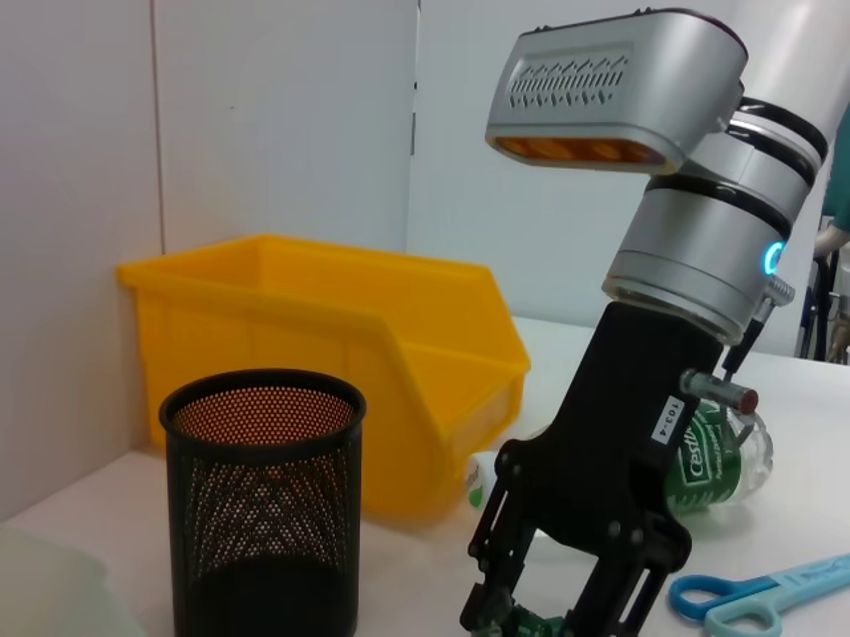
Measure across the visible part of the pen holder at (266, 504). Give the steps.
Real size ≈ 7.6 cm
Opposite edges: (169, 502), (360, 502)
Size in pixels = 360 − 169 = 191 px
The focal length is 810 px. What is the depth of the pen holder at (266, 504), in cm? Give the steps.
Depth = focal length × real size / size in pixels = 810 × 7.6 / 191 = 32.2 cm
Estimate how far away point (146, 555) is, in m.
0.406
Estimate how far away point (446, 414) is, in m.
0.534
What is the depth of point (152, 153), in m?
0.486
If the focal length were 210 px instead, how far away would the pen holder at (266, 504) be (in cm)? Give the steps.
Depth = focal length × real size / size in pixels = 210 × 7.6 / 191 = 8.4 cm
